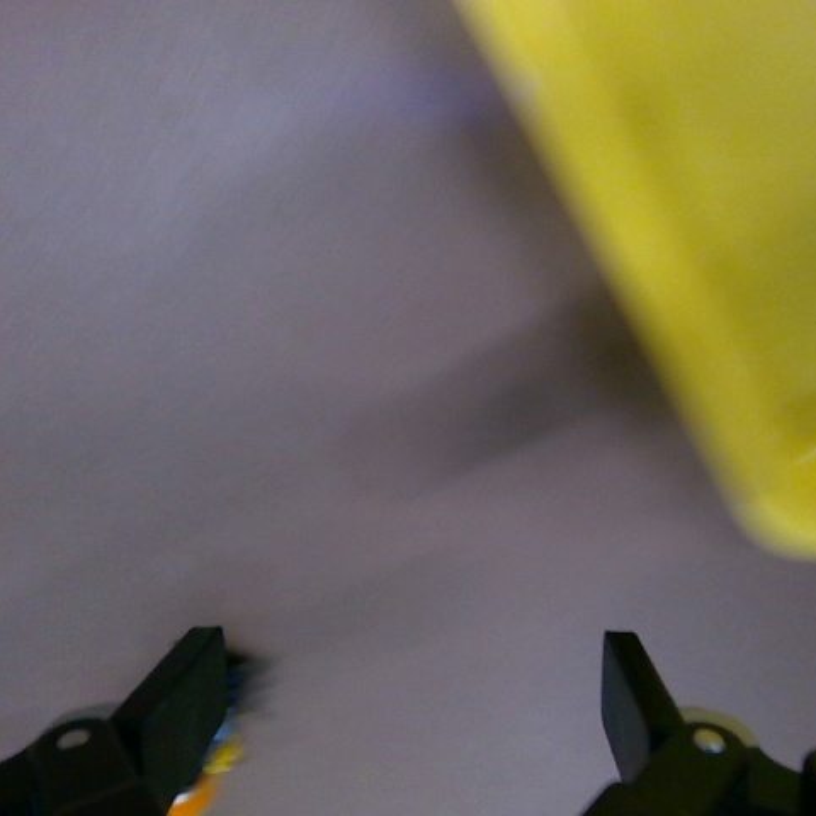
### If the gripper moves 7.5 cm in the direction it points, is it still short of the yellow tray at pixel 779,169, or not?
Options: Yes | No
No

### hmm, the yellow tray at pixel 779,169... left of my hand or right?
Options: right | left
right

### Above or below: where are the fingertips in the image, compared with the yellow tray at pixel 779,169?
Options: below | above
below

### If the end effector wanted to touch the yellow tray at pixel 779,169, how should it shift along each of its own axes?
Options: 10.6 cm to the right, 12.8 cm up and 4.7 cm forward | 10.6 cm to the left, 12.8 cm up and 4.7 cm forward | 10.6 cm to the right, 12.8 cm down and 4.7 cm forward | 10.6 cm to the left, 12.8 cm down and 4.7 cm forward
10.6 cm to the right, 12.8 cm up and 4.7 cm forward

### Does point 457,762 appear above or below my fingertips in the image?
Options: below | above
below

